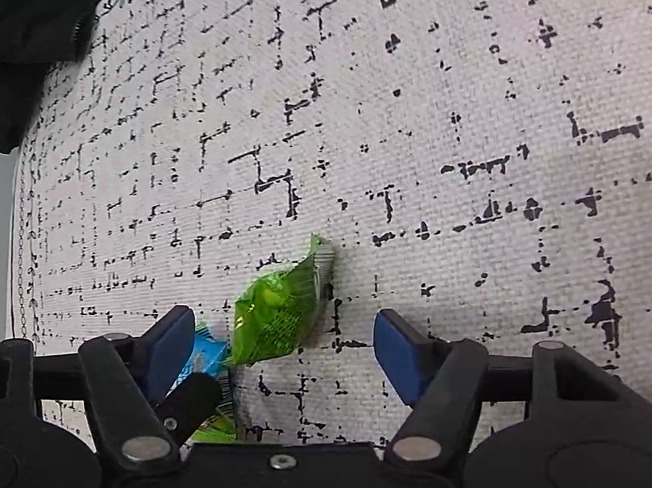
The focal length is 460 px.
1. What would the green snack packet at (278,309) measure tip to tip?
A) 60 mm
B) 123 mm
A
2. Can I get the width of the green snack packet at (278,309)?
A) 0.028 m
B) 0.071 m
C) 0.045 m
A
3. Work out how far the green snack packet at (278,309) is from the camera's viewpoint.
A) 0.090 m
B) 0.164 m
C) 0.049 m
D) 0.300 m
B
